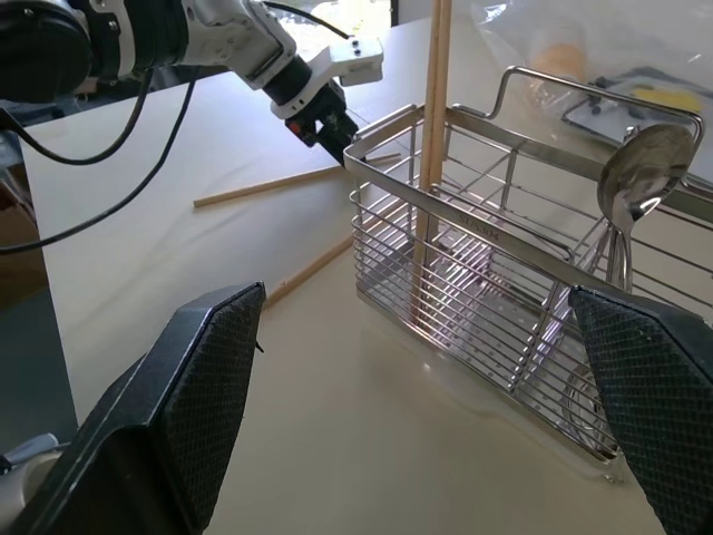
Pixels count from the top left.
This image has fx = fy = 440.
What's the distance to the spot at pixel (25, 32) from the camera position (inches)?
9.6in.
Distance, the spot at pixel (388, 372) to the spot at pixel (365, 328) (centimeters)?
4.2cm.
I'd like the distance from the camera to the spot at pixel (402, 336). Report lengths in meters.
0.330m.
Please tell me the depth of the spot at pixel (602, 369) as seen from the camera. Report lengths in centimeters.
8.8cm.
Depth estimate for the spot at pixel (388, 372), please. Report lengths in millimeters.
309mm.
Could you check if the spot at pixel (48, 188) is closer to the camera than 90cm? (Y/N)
Y.
